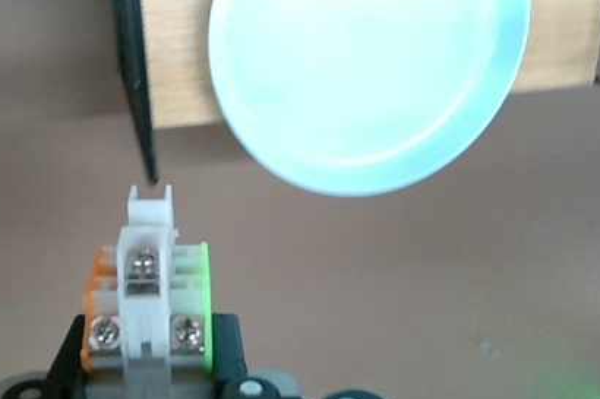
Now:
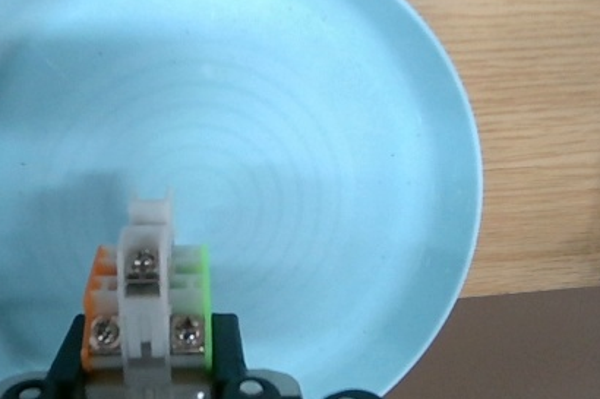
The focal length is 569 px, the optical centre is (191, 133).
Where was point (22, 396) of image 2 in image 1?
on the gripper
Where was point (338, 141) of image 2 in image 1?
out of view
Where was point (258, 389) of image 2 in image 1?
on the gripper
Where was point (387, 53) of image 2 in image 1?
out of view
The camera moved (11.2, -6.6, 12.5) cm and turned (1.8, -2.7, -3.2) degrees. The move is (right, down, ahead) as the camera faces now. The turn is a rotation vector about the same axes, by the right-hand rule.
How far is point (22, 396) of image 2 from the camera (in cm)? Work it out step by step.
Same point in image 1: it moves with the camera, so can't triangulate
Depth ≈ 11.7 cm
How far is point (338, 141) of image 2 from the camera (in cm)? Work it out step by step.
Same point in image 1: out of view, so can't triangulate
Depth ≈ 18.9 cm
